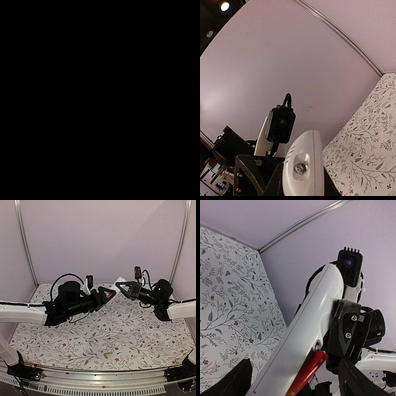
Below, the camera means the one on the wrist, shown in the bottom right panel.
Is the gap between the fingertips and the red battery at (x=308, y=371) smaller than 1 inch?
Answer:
yes
